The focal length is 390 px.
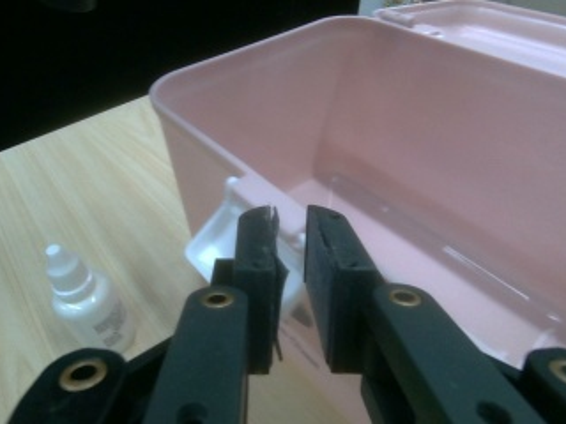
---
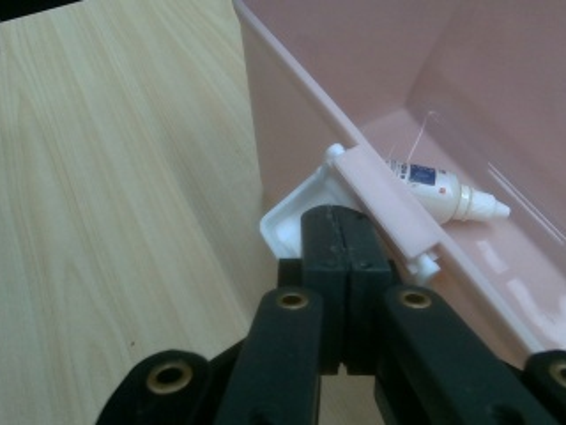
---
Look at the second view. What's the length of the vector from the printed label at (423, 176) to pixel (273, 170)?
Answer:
It comes to 3.3 inches.
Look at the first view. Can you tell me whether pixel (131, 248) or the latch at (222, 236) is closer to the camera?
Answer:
That would be the latch at (222, 236).
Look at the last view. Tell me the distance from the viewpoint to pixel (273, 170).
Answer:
Somewhere near 8.1 inches.
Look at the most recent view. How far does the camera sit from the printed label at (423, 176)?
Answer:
8.4 inches, roughly.
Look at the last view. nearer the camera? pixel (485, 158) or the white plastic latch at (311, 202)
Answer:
The white plastic latch at (311, 202), by the look of it.
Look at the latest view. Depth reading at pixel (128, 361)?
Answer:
About 7.7 inches from the camera.
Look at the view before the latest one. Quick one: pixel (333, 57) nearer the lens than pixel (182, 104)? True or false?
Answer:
false
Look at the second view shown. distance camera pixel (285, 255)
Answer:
The camera is 3.8 inches from pixel (285, 255).
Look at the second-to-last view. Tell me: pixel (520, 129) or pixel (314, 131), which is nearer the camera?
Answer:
I'd say pixel (520, 129).
